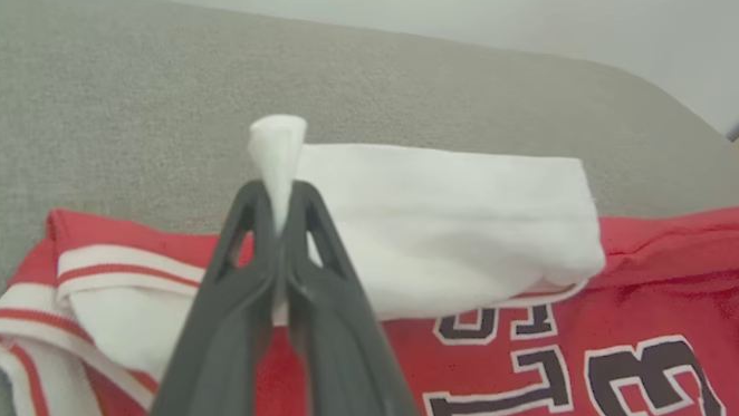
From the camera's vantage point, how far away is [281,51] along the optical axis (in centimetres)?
34.7

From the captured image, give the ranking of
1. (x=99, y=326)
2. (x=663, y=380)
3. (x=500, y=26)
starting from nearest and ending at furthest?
1. (x=99, y=326)
2. (x=663, y=380)
3. (x=500, y=26)

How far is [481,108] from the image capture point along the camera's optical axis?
1.341 feet

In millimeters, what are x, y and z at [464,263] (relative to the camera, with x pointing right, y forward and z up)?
(24, 152, -15)

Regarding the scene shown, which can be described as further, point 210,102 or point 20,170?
point 210,102

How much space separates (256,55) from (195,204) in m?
0.152

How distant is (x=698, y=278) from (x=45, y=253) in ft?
1.003

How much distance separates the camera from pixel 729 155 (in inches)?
23.92

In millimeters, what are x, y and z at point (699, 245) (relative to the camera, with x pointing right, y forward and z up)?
(150, 283, -17)

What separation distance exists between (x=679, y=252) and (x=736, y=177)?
336 mm

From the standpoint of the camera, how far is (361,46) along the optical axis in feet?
1.365

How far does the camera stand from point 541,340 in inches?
9.35

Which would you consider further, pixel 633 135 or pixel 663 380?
pixel 633 135

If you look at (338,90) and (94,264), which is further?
(338,90)

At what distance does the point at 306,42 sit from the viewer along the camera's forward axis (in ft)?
1.233

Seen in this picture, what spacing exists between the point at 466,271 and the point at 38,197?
0.481 feet

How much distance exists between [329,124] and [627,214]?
204 mm

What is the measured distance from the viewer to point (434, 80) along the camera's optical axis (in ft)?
1.375

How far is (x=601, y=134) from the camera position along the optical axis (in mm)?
474

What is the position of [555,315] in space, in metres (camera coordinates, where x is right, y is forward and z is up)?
(0.076, 0.251, -0.045)

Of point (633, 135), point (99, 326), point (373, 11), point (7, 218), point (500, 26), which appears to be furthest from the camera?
point (500, 26)

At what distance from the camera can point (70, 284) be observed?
0.145 metres

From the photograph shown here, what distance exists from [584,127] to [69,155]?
400 millimetres
